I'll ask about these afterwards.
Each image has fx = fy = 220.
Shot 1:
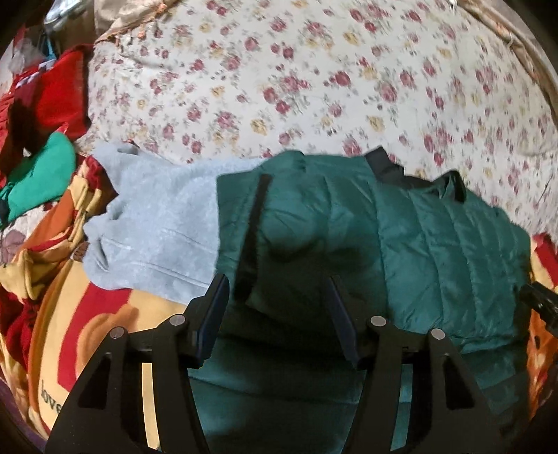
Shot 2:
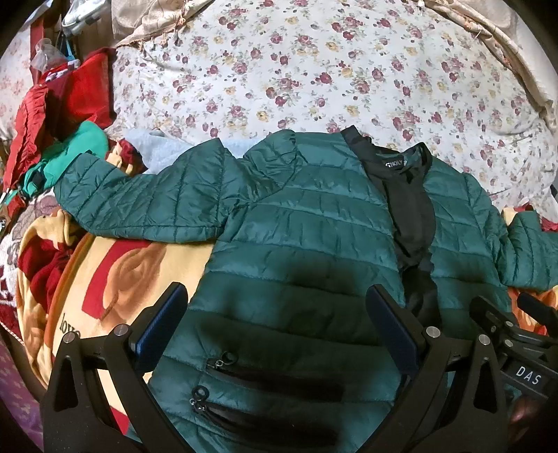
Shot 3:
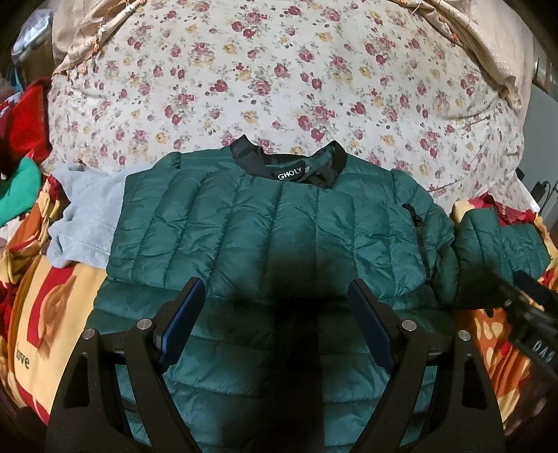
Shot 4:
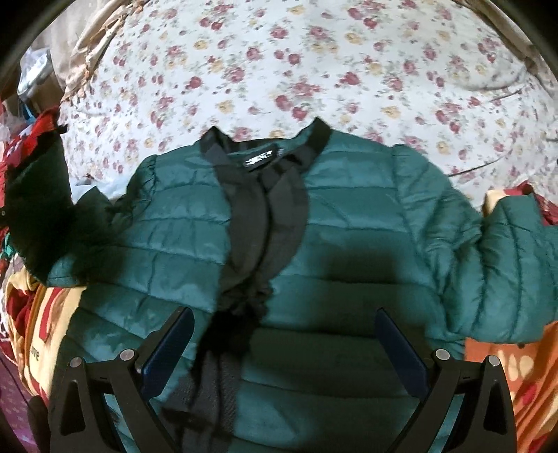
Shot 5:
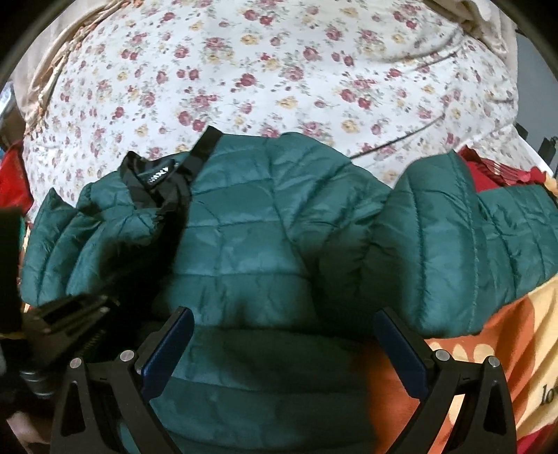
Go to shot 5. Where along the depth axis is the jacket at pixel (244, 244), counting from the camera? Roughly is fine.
0.20m.
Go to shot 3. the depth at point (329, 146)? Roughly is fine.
0.33m.
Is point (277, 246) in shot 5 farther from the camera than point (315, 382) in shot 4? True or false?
True.
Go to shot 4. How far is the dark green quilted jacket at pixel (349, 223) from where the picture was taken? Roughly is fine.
0.21m.
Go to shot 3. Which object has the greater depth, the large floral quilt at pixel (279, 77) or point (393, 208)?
The large floral quilt at pixel (279, 77).
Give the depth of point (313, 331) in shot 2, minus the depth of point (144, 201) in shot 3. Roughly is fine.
-0.07m.
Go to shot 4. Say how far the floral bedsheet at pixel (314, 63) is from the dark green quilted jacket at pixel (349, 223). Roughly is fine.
0.26m.
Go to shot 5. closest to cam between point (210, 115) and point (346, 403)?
Point (346, 403).
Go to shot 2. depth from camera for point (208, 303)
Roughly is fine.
0.18m.
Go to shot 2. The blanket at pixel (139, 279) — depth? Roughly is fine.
0.22m.
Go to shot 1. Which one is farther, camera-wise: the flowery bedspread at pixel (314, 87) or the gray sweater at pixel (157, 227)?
The flowery bedspread.
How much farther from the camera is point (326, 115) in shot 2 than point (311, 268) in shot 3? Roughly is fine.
0.15m.
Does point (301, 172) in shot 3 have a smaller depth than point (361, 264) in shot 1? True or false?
False.
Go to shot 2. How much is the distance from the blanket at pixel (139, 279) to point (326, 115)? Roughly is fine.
0.41m.
